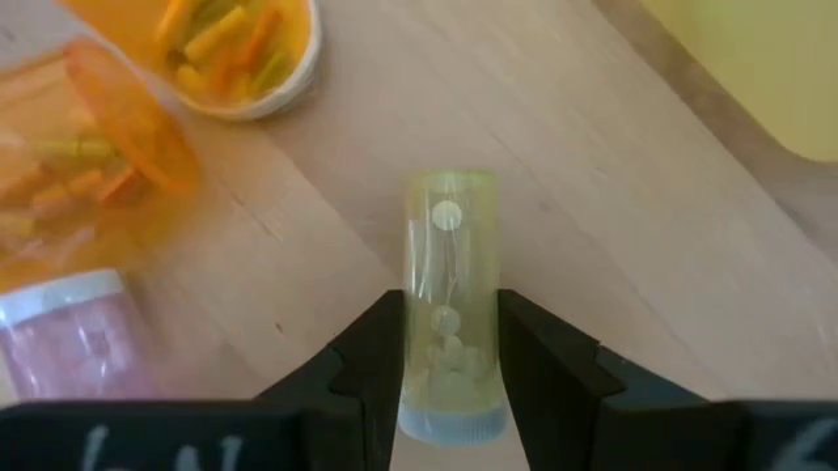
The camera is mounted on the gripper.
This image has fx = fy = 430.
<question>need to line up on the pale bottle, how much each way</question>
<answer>left by 0.3 centimetres and up by 0.4 centimetres</answer>
